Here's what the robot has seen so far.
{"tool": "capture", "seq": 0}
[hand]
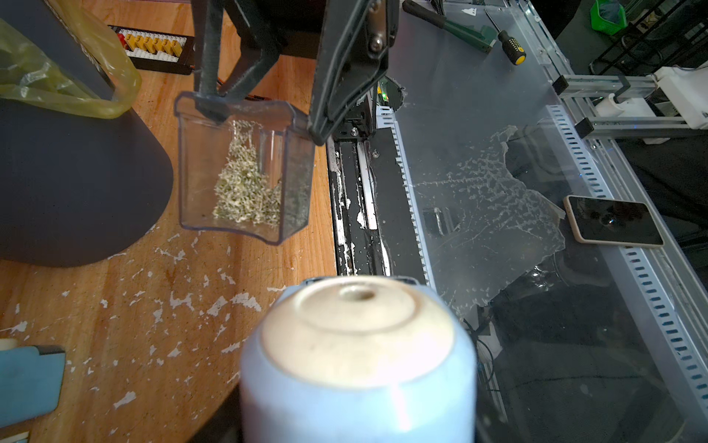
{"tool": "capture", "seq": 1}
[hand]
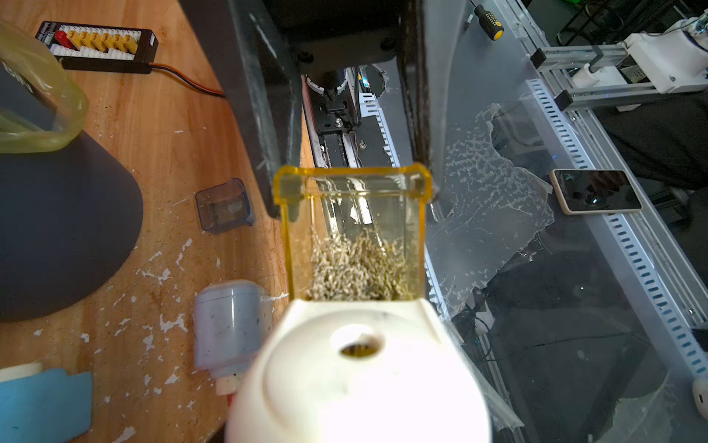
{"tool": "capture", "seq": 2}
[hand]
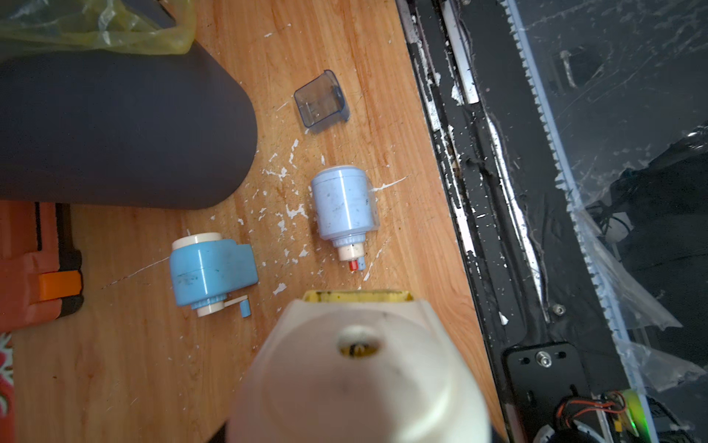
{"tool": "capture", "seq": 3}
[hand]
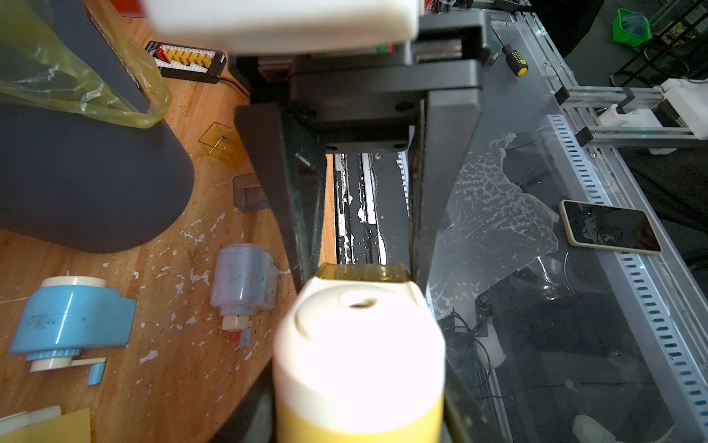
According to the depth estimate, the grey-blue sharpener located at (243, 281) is 26.0 centimeters from the camera.
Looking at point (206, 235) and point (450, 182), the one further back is point (206, 235).
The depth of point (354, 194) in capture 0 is 38.1 centimeters.
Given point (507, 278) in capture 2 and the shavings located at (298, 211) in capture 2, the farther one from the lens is the shavings located at (298, 211) in capture 2.
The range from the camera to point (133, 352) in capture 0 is 27.0 centimeters.
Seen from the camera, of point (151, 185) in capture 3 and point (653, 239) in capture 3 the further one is point (653, 239) in capture 3.
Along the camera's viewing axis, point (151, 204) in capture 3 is 31.4 centimeters out.
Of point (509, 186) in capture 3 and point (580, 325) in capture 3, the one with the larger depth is point (509, 186) in capture 3.
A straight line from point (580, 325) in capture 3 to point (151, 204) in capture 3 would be 60.9 centimeters long.
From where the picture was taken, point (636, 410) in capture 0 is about 31.4 centimeters away.
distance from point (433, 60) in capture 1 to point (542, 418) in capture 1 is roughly 40.5 centimeters
